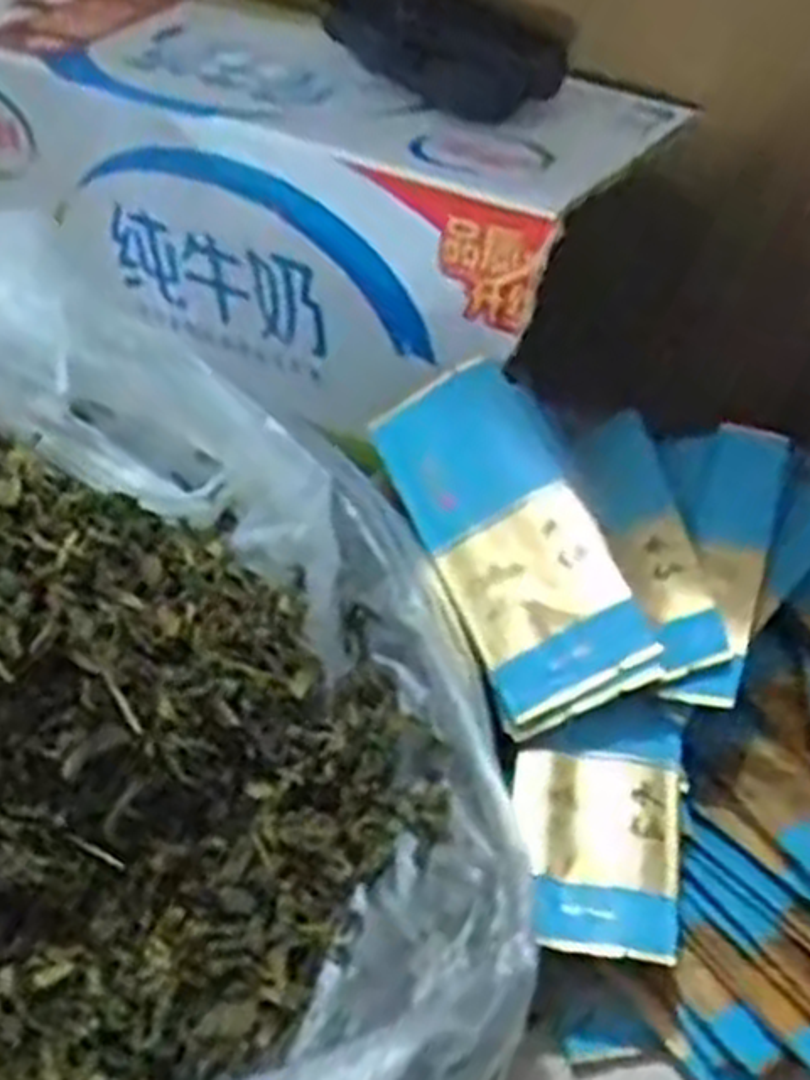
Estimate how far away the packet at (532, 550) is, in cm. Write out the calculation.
Endpoints: (432, 383), (594, 707)
Actual size ≈ 12.7 cm
Size in the image = √((594 - 432)² + (707 - 383)²) = 362 px
Focal length ≈ 1290 px
Distance = focal length · actual size / size in the image = 1290 · 12.7 / 362 = 45.3 cm
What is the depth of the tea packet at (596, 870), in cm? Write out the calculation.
Endpoints: (597, 757), (597, 957)
Actual size ≈ 6.4 cm
Size in the image = 957 - 757 = 200 px
Distance = focal length · actual size / size in the image = 1290 · 6.4 / 200 = 41.3 cm
